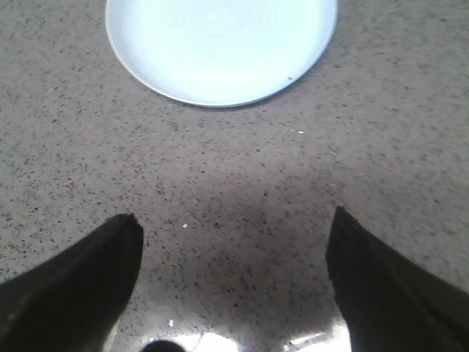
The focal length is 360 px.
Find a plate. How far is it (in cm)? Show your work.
Position in the image: (206, 53)
Edges: (115, 53), (322, 53)
Size in the image = 322 − 115 = 207 px
True size ≈ 15.9 cm
Depth = focal length × true size ÷ size in the image = 360 × 15.9 ÷ 207 = 27.7 cm
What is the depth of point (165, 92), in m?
0.275
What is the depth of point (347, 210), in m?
0.247
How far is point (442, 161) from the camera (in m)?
0.254
